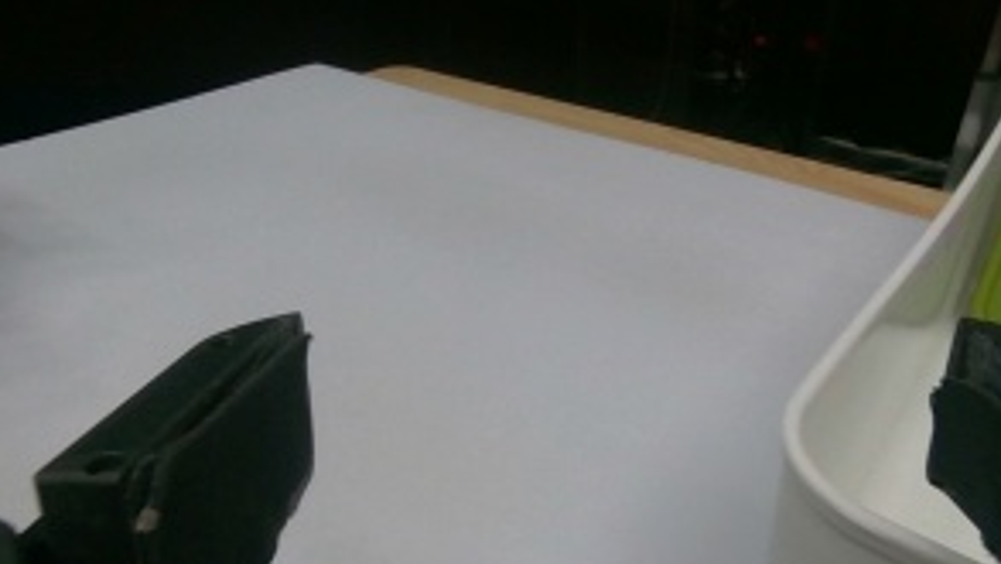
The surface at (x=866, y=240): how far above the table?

0.0 centimetres

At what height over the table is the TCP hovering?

11.3 centimetres

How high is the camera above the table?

17.9 centimetres

